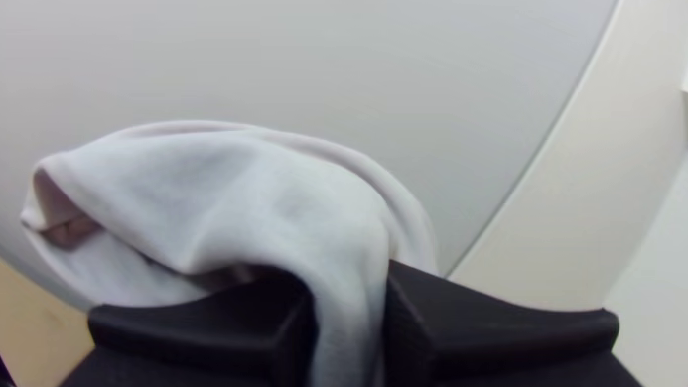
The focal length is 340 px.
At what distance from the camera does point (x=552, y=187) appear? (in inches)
23.3 in, roughly.
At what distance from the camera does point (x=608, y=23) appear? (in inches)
19.6 in, roughly.
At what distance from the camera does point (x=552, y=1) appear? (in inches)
17.7 in, roughly.
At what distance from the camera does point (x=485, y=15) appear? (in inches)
17.0 in, roughly.
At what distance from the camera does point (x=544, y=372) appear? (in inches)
1.5 in, roughly.
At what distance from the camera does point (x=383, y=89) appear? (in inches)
17.3 in, roughly.
